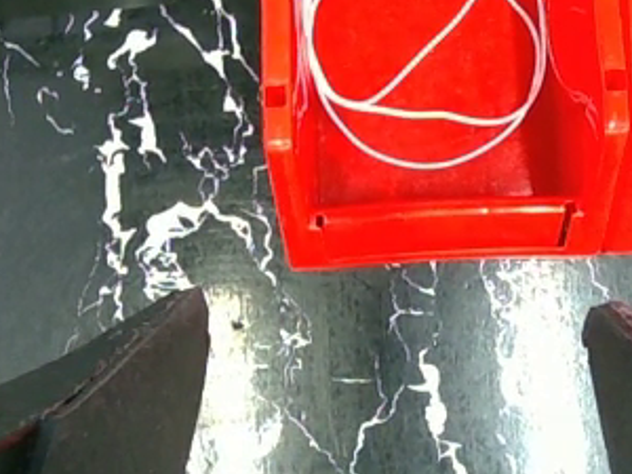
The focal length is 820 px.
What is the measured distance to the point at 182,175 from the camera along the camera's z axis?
0.351 metres

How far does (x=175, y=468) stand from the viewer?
131mm

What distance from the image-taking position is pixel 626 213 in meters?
0.286

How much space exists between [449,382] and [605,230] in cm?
9.2

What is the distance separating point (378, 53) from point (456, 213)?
9.0 centimetres

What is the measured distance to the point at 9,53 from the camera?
361 mm

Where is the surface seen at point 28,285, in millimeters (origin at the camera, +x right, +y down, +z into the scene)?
(-117, 20, 354)

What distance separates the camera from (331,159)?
13.46 inches

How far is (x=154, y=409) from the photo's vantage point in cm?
11.8

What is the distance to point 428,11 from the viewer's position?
1.118ft

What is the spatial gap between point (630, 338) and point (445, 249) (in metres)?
0.177

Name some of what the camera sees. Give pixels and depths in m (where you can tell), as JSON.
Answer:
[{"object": "red bin", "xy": [281, 15], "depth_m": 0.269}, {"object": "white cable", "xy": [422, 26]}]

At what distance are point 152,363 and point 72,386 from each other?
1.7 cm

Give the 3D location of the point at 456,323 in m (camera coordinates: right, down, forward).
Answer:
(0.059, 0.036, 0.338)

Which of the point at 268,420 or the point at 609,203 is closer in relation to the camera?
the point at 609,203

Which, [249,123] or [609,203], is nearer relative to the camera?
[609,203]

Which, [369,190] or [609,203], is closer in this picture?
[609,203]

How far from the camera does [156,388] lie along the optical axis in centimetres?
11.8
